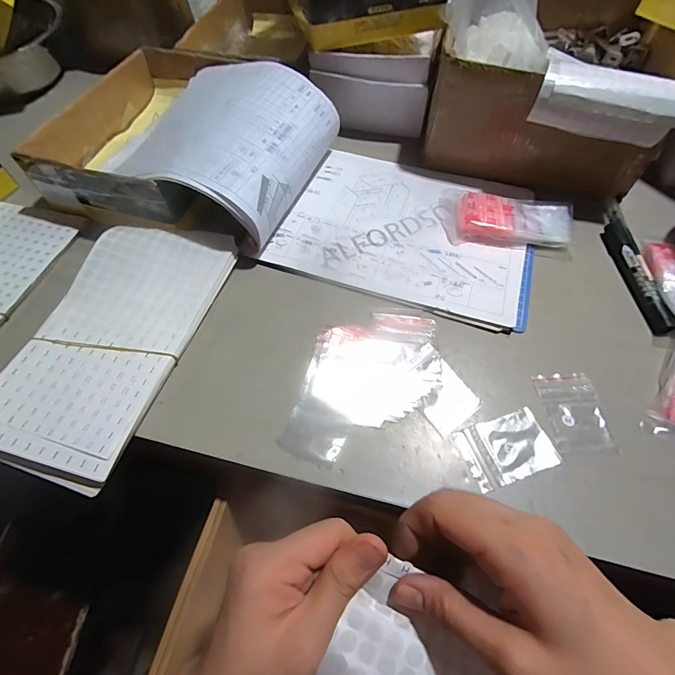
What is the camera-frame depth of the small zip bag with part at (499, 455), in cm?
29.9
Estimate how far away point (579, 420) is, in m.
0.32
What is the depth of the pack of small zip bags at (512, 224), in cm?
41.7
